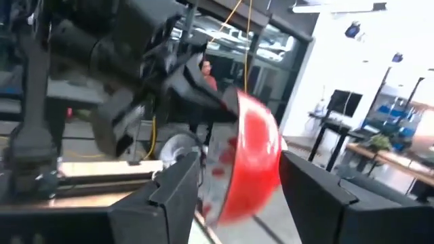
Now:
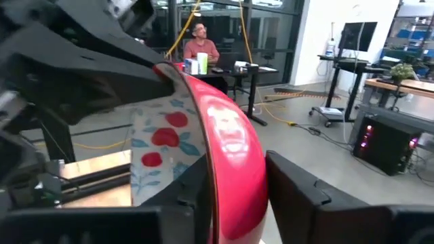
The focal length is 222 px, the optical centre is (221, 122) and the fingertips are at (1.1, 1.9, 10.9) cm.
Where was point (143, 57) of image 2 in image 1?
[214, 95]
